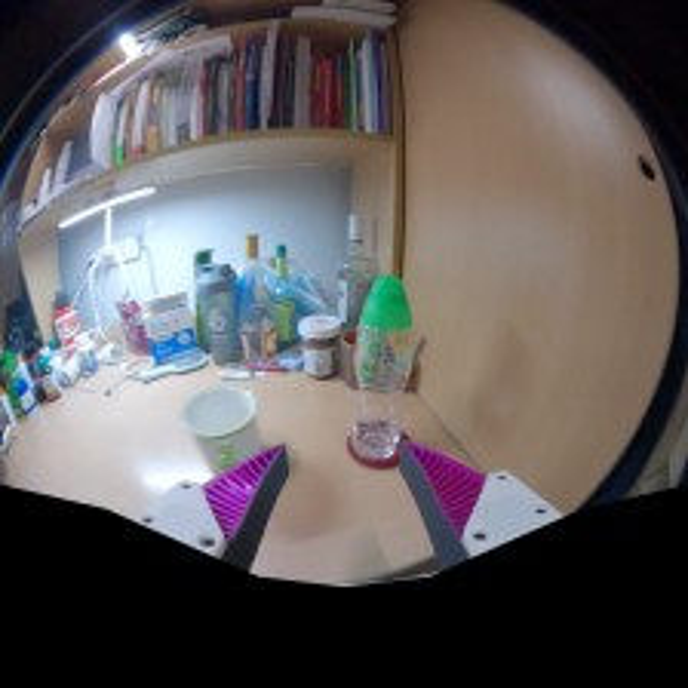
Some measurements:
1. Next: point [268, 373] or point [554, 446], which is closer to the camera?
Point [554, 446] is nearer the lens.
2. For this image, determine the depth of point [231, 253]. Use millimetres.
Somewhere near 718 millimetres.
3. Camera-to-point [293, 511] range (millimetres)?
The depth is 263 millimetres.
